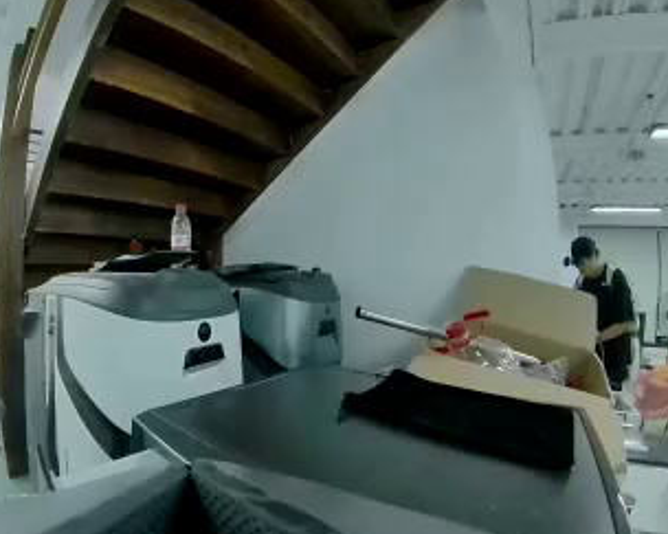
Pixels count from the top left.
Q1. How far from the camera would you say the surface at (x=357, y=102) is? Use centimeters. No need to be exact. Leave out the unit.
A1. 172

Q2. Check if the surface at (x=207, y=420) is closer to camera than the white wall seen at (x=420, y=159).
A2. yes

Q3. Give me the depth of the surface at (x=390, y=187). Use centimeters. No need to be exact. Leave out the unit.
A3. 168

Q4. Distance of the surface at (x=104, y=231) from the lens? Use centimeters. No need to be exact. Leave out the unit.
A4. 147

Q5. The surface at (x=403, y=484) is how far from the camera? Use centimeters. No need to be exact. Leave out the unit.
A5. 33

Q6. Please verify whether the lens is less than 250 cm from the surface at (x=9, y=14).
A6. yes

